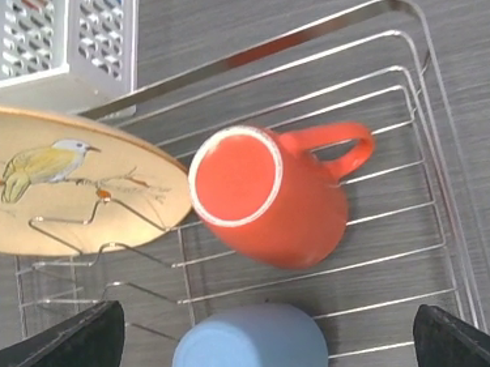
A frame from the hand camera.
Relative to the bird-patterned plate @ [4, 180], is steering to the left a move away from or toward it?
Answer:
toward
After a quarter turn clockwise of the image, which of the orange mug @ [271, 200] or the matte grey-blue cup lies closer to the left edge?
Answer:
the matte grey-blue cup
